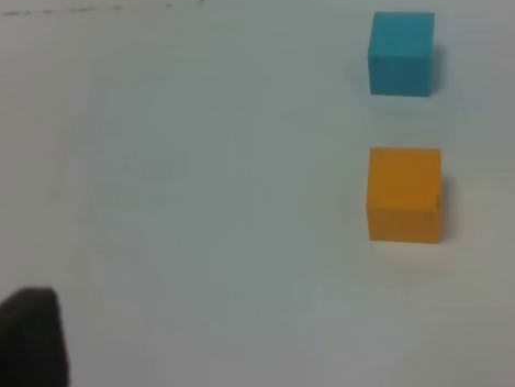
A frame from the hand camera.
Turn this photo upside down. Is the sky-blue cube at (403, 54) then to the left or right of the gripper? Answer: left
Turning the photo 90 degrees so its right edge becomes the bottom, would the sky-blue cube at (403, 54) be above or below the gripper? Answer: below
